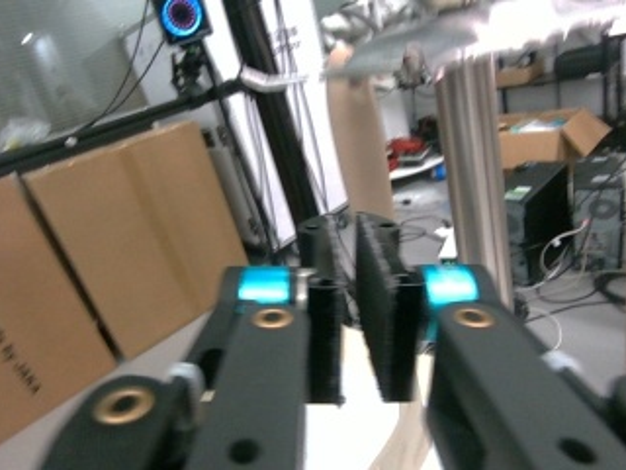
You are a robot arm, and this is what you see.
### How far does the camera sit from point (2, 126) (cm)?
Roughly 222 cm from the viewpoint.

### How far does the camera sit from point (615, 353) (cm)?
Roughly 128 cm from the viewpoint.

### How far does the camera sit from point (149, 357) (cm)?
Roughly 192 cm from the viewpoint.

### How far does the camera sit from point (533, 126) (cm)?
Roughly 252 cm from the viewpoint.

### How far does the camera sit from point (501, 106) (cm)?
Roughly 314 cm from the viewpoint.

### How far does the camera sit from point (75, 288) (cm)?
Roughly 174 cm from the viewpoint.

